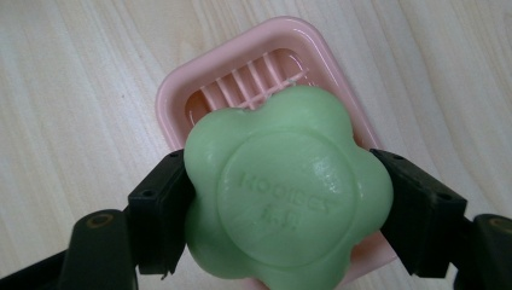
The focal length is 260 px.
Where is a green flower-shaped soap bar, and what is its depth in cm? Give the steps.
Pixel: (294, 190)
Opposite edges: (196, 189), (391, 186)
Size in pixels = √((391 − 196)² + (189 − 186)²) = 195 px
Physical size ≈ 5.5 cm
Distance from the camera = focal length × physical size / size in pixels = 260 × 5.5 / 195 = 7.3 cm
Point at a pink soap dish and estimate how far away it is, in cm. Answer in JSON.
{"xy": [278, 57], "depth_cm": 13.4}
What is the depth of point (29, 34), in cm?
16.0
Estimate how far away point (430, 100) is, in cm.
14.5
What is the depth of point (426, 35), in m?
0.146
